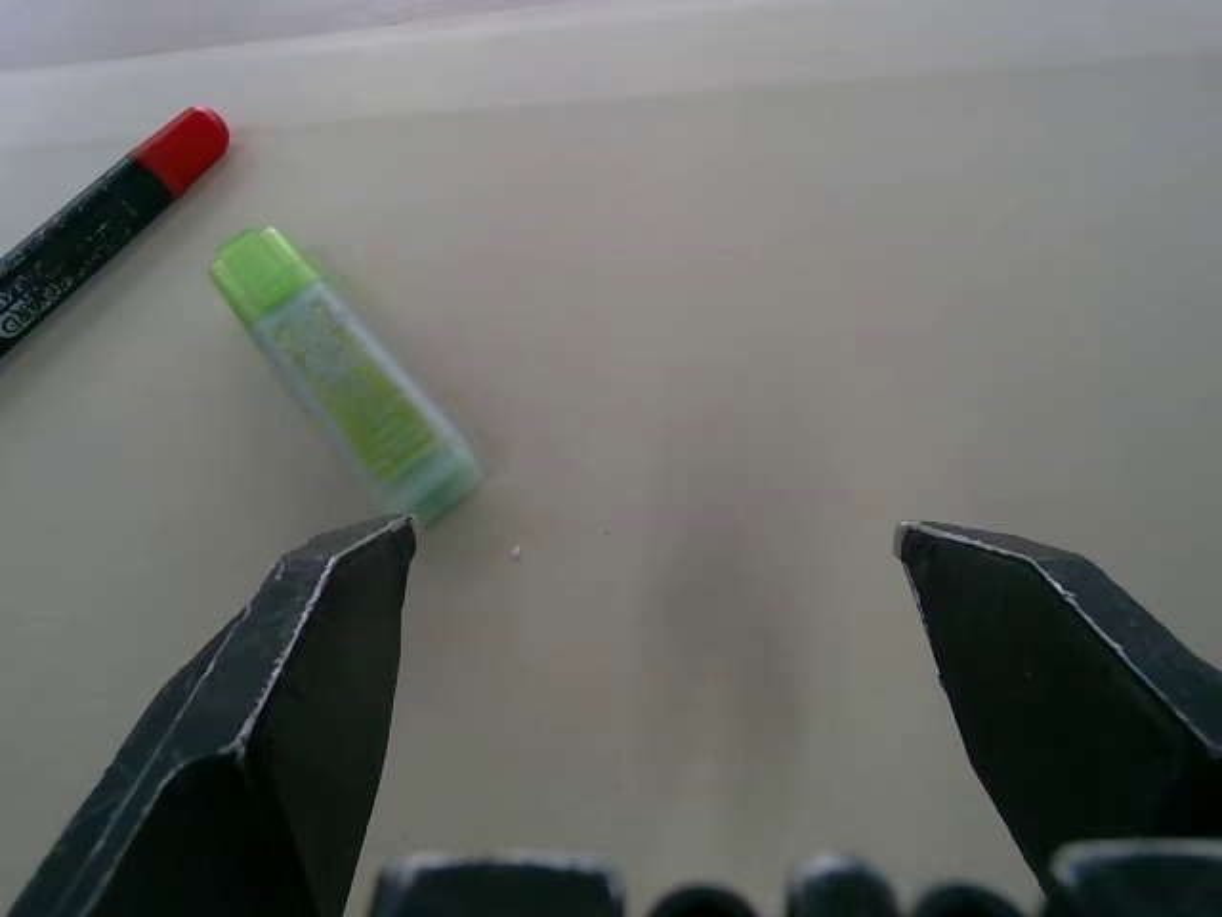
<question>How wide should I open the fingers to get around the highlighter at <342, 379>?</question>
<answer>Roughly 2.3 cm</answer>
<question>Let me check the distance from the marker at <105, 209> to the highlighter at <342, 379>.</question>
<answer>Roughly 13.5 cm</answer>
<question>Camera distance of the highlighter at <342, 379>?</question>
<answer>Roughly 18.5 cm</answer>
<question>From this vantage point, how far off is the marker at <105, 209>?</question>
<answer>Roughly 24.8 cm</answer>
